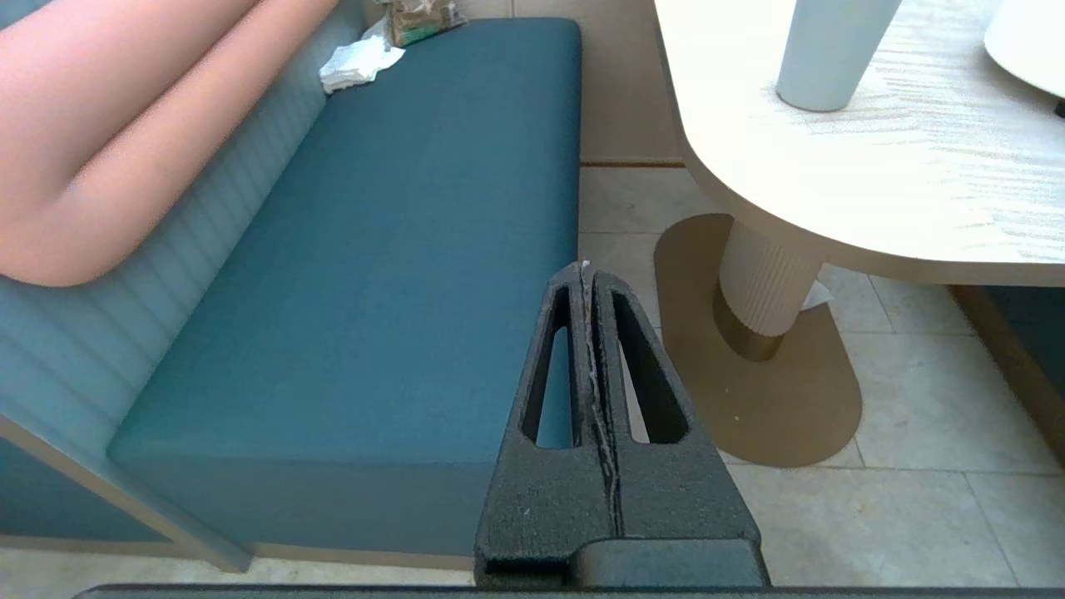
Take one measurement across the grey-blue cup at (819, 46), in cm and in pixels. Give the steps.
Real span ≈ 6.3 cm
Edge pixels: (788, 39), (870, 59)
Apparent span = √((870 − 788)² + (59 − 39)²) = 84 px
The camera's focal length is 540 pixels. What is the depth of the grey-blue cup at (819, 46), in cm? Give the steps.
Depth = focal length × real span / apparent span = 540 × 6.3 / 84 = 40.5 cm
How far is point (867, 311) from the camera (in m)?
1.20
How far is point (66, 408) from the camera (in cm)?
50.5
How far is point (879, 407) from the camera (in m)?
1.04
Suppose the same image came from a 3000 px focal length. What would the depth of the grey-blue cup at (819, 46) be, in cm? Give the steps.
Depth = focal length × real span / apparent span = 3000 × 6.3 / 84 = 225.0 cm
